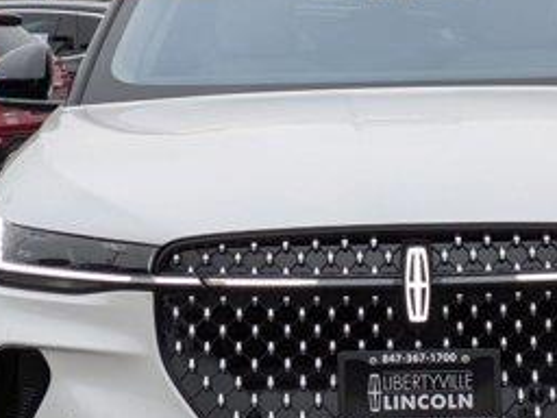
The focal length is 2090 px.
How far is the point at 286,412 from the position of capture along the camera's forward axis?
4014mm

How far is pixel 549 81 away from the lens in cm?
532

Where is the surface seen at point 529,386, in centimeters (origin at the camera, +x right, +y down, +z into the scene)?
(49, 34, 403)

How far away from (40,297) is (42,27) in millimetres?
15364

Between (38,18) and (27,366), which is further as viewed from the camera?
(38,18)

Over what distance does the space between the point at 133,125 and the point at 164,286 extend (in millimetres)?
945

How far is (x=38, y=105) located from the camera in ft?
20.2

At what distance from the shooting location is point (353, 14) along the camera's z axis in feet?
18.5

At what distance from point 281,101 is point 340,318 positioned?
3.79 feet

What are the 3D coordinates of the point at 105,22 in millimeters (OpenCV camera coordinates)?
(-469, -505, 5712)

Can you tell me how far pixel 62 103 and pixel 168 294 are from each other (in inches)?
71.4

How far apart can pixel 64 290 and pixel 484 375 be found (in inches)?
33.4

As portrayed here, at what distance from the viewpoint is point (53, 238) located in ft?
13.9

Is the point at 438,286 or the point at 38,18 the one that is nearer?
the point at 438,286

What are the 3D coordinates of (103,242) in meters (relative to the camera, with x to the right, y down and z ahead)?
(-0.34, 0.07, 4.13)

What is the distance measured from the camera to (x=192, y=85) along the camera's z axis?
17.7ft

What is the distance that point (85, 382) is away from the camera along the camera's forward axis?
411 cm

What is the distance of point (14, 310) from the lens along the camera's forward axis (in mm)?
4218

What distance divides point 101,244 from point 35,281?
0.57 ft

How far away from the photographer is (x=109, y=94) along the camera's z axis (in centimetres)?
541
